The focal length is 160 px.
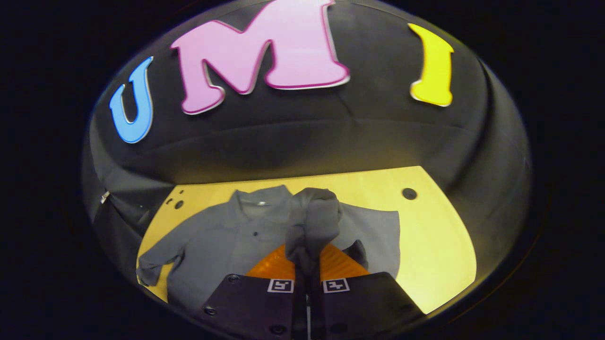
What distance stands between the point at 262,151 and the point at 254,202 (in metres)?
0.179

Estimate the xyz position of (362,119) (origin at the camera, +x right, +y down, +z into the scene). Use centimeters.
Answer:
(13.7, -14.4, 31.5)

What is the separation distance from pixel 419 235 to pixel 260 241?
40.2 cm

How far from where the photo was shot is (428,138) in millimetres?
354

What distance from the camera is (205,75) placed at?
0.189m

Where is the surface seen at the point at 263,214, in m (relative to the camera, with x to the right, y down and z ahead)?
(-0.114, 0.129, 0.399)

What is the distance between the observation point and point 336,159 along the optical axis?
44.1cm

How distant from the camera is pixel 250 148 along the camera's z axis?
383 millimetres

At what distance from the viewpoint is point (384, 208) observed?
36.5 cm

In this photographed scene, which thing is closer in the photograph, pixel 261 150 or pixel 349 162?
pixel 261 150

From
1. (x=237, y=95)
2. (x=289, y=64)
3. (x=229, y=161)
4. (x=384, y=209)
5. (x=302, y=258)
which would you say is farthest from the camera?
(x=229, y=161)

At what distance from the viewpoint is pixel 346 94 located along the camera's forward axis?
0.261 metres

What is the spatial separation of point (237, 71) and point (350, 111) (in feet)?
0.828

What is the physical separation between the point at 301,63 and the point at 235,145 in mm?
279

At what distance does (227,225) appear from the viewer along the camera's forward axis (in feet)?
1.230

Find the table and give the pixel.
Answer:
[435, 246]

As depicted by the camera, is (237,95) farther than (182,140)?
No

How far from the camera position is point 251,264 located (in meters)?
0.274
